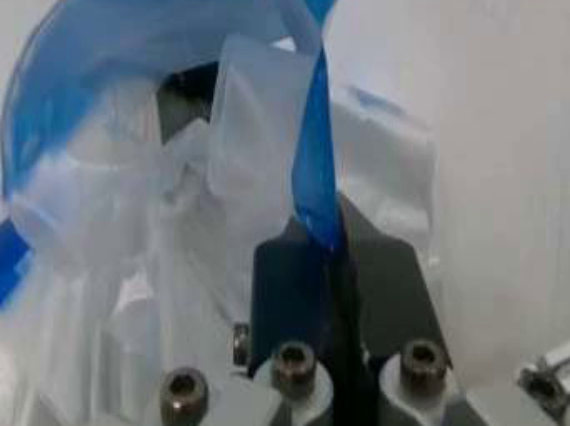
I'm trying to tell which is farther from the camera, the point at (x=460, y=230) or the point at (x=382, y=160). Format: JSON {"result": "point at (x=460, y=230)"}
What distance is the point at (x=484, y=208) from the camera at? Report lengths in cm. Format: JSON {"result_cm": 48.8}
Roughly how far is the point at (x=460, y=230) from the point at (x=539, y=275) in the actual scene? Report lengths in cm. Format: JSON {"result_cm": 12.8}
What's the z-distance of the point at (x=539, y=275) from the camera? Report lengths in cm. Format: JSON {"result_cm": 54.6}
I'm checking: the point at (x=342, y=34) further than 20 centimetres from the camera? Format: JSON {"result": true}
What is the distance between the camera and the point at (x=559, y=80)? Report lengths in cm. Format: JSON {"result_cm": 51.9}
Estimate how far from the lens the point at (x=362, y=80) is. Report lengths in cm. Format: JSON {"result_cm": 39.9}
